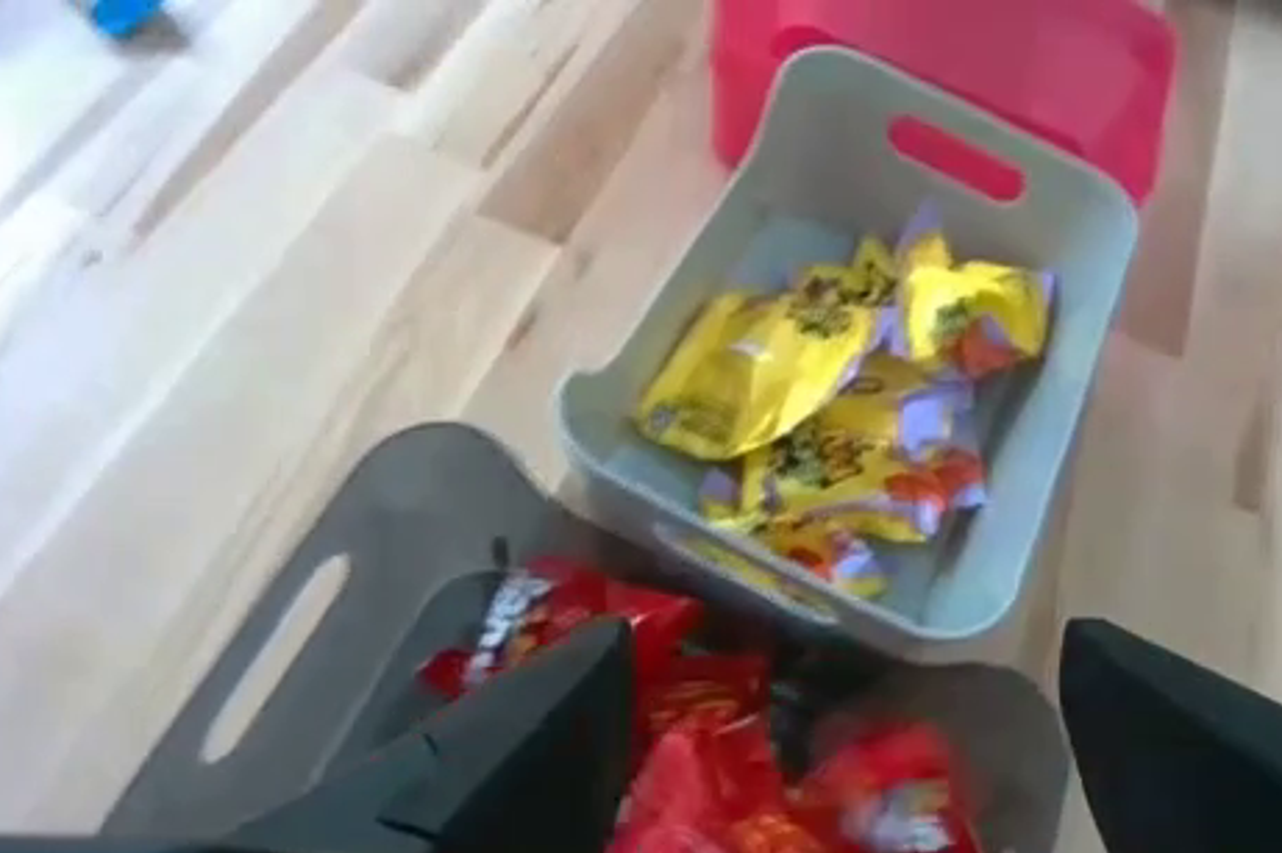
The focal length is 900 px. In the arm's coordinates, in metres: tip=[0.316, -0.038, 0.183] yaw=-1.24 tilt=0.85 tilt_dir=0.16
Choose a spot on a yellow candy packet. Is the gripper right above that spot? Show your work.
Yellow candy packet: pixel (766, 357)
Going straight down, the gripper lands at: (714, 828)
Error right in the picture ≈ 0.016 m
Error up in the picture ≈ 0.163 m
Picture right, in the arm's axes = (cos(yaw), sin(yaw)) = (cos(-1.24), sin(-1.24)) = (0.325, -0.946)
Picture up, in the arm's axes = (-sin(yaw), cos(yaw)) = (0.946, 0.325)
Move = error right * picture right + error up * picture up = 0.016 * (0.325, -0.946) + 0.163 * (0.946, 0.325) = (0.159, 0.038) m
Goal = tip + move = (0.316, -0.038) + (0.159, 0.038) = (0.475, 0.000) m
Length of the move = sqrt(0.159^2 + 0.038^2) = 0.163 m
Lined up (within 0.02 m)? 0.163 >= 0.02, so no
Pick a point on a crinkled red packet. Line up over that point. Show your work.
Crinkled red packet: pixel (885, 779)
Going straight down, the gripper lands at: (714, 828)
Error right in the picture ≈ 0.042 m
Error up in the picture ≈ 0.012 m
Picture right, in the arm's axes = (cos(yaw), sin(yaw)) = (cos(-1.24), sin(-1.24)) = (0.325, -0.946)
Picture up, in the arm's axes = (-sin(yaw), cos(yaw)) = (0.946, 0.325)
Move = error right * picture right + error up * picture up = 0.042 * (0.325, -0.946) + 0.012 * (0.946, 0.325) = (0.025, -0.036) m
Goal = tip + move = (0.316, -0.038) + (0.025, -0.036) = (0.341, -0.074) m
Length of the move = sqrt(0.025^2 + (-0.036)^2) = 0.044 m
Lined up already (within 0.02 m)? 0.044 >= 0.02, so no
